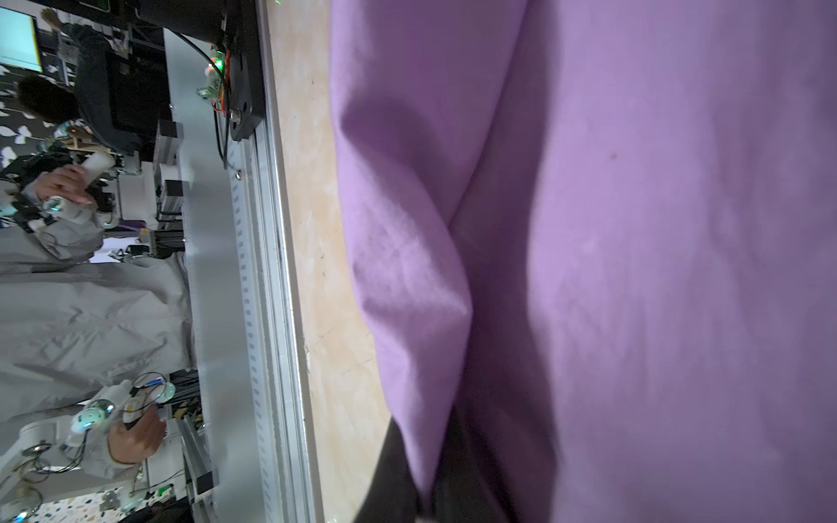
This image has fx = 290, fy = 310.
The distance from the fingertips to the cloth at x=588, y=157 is 0.085 meters.
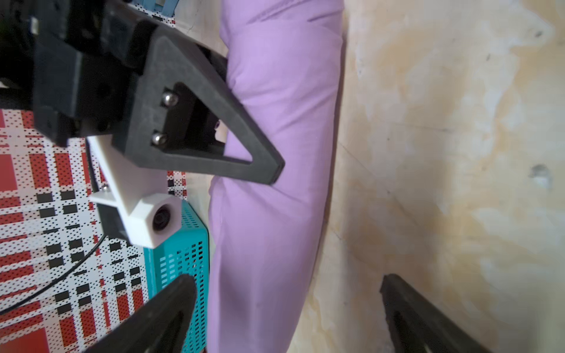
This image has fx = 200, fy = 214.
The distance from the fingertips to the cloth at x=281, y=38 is 0.111 meters.
